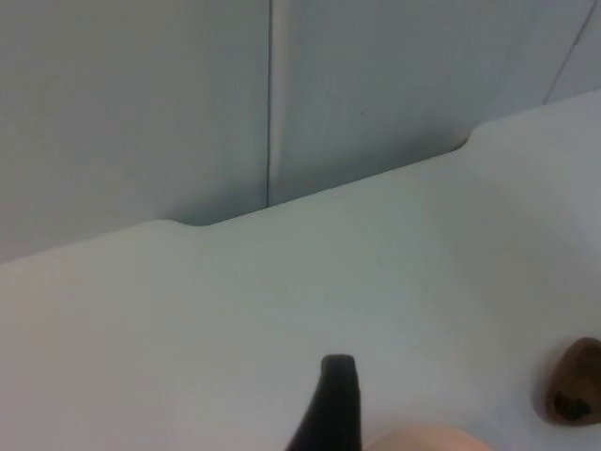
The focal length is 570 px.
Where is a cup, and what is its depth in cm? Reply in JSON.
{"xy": [573, 383], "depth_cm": 52.9}
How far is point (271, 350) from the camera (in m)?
0.548
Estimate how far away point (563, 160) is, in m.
0.721
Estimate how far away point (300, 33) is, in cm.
51.3
